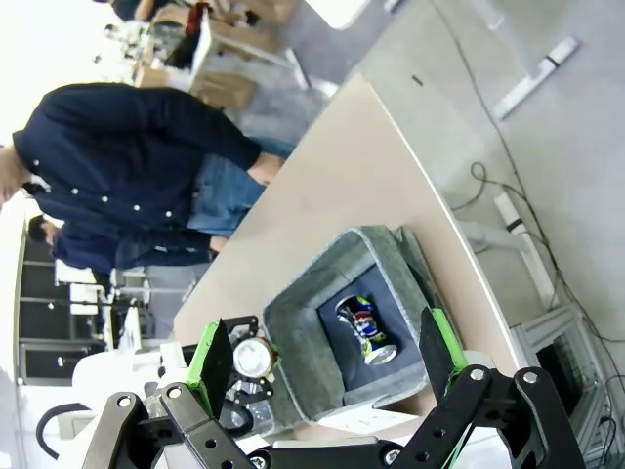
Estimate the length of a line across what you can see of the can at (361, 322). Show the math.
True span ≈ 11.9 cm
Edge pixels: (346, 297), (386, 363)
Span in pixels = √((386 - 346)² + (363 - 297)²) = 77 px
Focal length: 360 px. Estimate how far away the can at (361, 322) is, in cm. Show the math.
Depth = focal length × true span / span in pixels = 360 × 11.9 / 77 = 55.6 cm
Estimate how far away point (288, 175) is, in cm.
77.5
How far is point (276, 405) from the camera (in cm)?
62.8
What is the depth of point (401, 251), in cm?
49.1
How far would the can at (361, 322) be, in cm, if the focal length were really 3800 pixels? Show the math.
Depth = focal length × true span / span in pixels = 3800 × 11.9 / 77 = 587.3 cm
